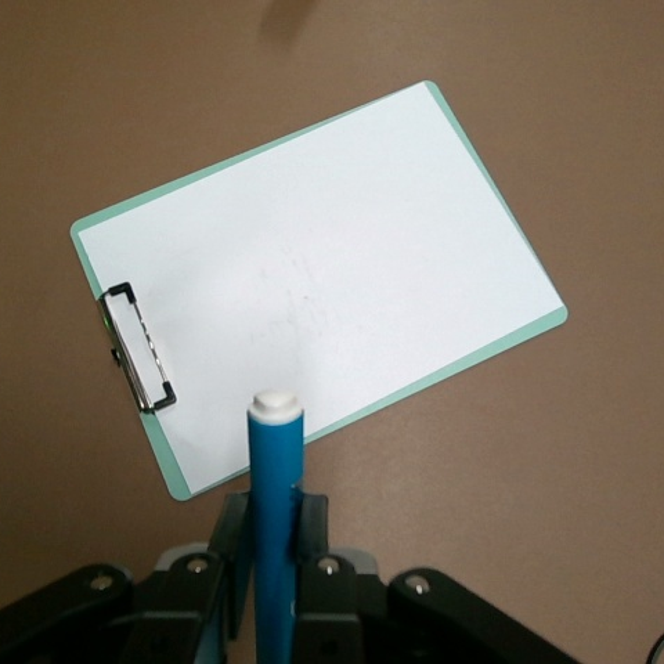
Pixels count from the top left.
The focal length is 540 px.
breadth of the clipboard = 309 mm.
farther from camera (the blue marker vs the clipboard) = The clipboard.
